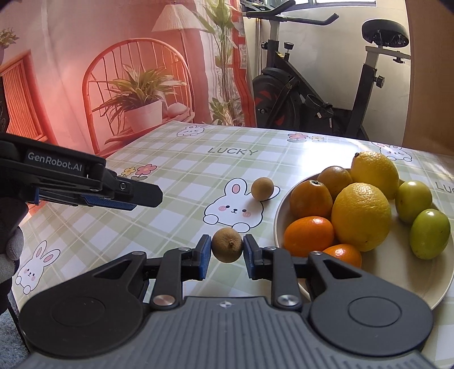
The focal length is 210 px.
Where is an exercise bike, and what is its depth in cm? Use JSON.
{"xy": [287, 103], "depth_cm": 105.2}
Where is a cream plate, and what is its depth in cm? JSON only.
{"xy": [393, 262], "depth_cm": 13.7}
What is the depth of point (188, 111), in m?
0.753
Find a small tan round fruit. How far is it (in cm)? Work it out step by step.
Location: (226, 241)
Edges: (227, 227), (227, 262)
Span in the image = 262 - 227 = 35 px
Physical span: about 2.2 cm
Depth = focal length * physical span / span in the image = 210 * 2.2 / 35 = 13.2 cm
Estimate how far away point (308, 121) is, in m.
1.040
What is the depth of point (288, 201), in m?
0.203
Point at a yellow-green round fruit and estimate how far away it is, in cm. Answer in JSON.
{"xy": [361, 219], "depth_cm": 13.4}
